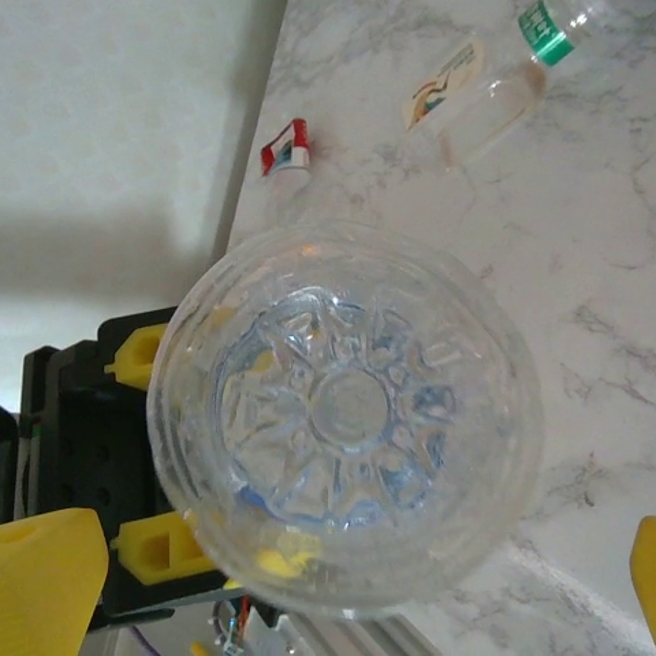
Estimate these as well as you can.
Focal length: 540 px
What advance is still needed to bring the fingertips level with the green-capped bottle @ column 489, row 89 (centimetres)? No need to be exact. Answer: 34
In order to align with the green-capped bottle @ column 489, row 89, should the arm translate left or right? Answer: right
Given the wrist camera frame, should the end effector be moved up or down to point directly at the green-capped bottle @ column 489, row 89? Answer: up
